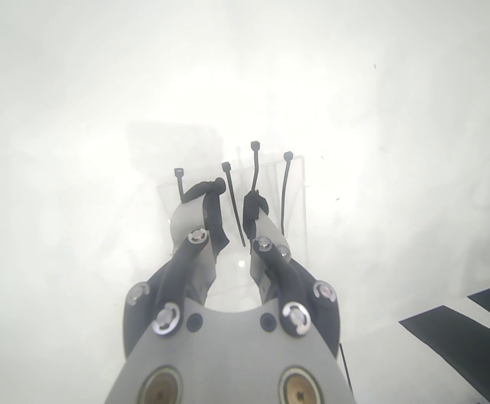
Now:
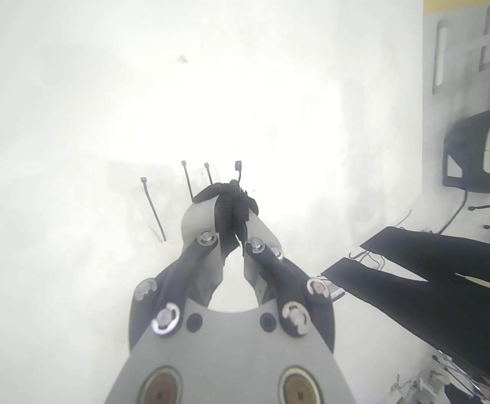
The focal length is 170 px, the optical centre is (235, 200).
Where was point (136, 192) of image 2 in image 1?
[170, 187]
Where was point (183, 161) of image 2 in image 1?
[240, 147]
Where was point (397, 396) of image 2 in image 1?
out of view
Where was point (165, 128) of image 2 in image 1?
[221, 90]
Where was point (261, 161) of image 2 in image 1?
[360, 155]
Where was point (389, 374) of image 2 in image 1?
out of view
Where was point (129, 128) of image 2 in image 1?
[168, 87]
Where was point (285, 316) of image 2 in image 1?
on the gripper
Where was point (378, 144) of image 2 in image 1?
out of view
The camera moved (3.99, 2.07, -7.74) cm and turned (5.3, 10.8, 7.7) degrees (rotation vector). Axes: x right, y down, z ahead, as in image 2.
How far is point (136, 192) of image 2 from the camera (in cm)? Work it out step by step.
In image 1: (170, 187)
Lens distortion: small
With the camera's turn undone = (170, 187) rotated by (-5.3, -10.8, -7.7) degrees = (130, 214)
Shift in y = 214 - 192 = 22 px
Pixels from centre = 214 - 200 = 14 px
Depth = (focal length · move down - pixels from centre · move ahead) / shift = (170 · 2.07 - 14 · (-7.74)) / 22 = (351.9 - (-108.36)) / 22 = 460.26 / 22 = 20.9 cm
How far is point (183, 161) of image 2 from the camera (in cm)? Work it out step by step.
In image 1: (240, 147)
Lens distortion: small
With the camera's turn undone = (240, 147) rotated by (-5.3, -10.8, -7.7) degrees = (202, 165)
Shift in x = 202 - 183 = 19 px
Pixels from centre = 202 - 235 = -33 px
Depth = (focal length · move right - pixels from centre · move ahead) / shift = (170 · 3.99 - (-33) · (-7.74)) / 19 = (678.3 - 255.42) / 19 = 422.88 / 19 = 22.3 cm
